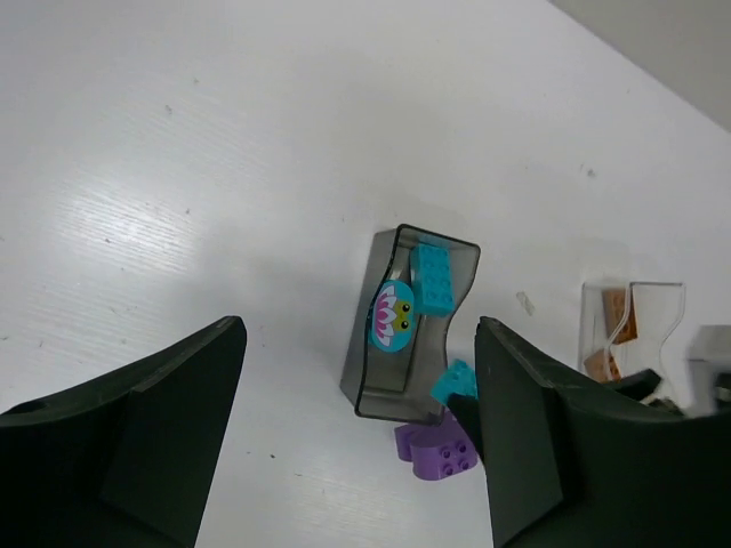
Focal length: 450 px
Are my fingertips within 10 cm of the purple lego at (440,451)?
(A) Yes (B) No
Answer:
(B) No
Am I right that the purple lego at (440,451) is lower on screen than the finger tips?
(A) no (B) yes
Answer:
(B) yes
